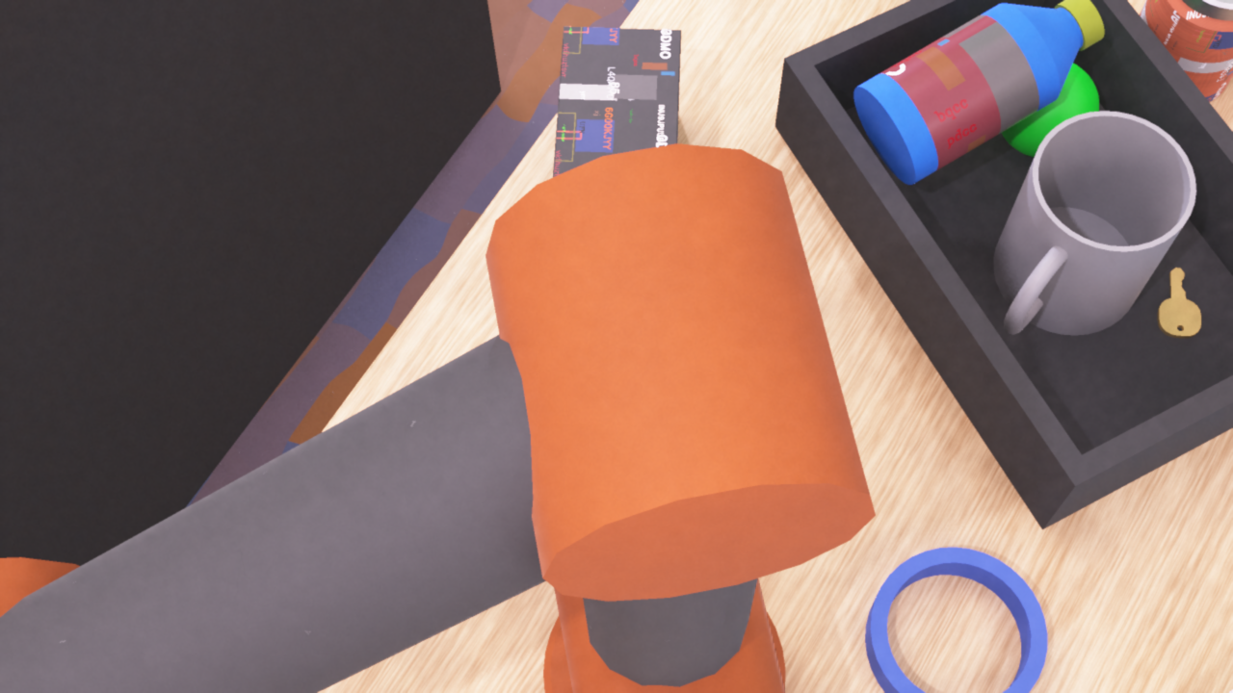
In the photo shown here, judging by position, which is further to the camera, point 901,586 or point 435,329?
point 435,329

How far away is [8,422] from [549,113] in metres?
0.724

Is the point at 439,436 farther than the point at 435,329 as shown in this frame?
No

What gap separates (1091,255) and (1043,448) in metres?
0.106

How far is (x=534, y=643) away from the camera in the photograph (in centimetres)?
87.1

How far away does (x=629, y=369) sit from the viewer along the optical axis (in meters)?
0.427

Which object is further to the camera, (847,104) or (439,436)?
(847,104)

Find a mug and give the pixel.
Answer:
(1101, 202)

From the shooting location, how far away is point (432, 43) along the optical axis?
5.012 ft

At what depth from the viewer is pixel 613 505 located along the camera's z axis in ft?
1.369

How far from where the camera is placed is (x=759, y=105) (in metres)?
1.010

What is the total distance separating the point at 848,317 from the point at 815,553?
47.9 cm

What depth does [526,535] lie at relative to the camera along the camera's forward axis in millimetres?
461

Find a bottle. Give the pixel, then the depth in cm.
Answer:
(973, 84), 88.2 cm

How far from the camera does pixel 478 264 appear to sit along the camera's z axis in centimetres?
96.7

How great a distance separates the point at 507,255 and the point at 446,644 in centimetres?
45.2

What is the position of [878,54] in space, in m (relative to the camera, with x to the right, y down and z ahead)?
(0.158, -0.176, 0.960)

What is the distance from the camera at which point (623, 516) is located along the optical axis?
41.5 centimetres

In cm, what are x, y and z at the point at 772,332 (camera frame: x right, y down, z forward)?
(4.3, -0.4, 43.6)
